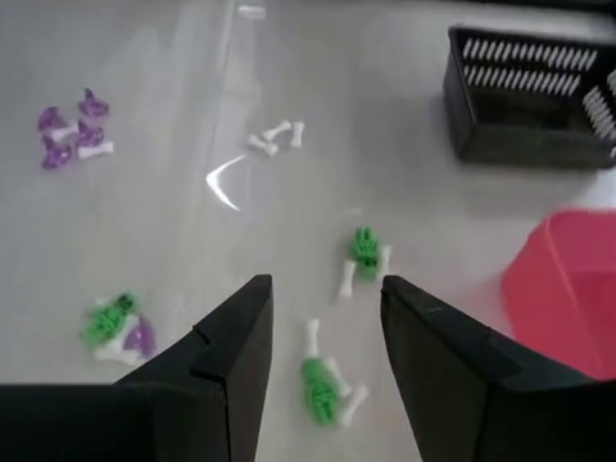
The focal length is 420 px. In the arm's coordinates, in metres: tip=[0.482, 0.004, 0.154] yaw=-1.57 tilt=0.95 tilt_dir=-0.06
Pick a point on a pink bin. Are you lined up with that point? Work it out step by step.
Pink bin: pixel (606, 277)
Where the gripper would land if lowered straight down: (296, 408)
Error right in the image ≈ 0.217 m
Error up in the image ≈ 0.087 m
Image right, in the arm's axes = (cos(yaw), sin(yaw)) = (cos(-1.57), sin(-1.57)) = (0.001, -1.000)
Image up, in the arm's axes = (-sin(yaw), cos(yaw)) = (1.000, 0.001)
Move = error right × image right + error up × image up = 0.217 × (0.001, -1.000) + 0.087 × (1.000, 0.001) = (0.087, -0.217) m
Target = tip + move = (0.482, 0.004) + (0.087, -0.217) = (0.569, -0.213) m
Length of the move = √(0.087² + (-0.217)²) = 0.234 m
Lined up (within 0.02 m)? 0.234 ≥ 0.02, so no
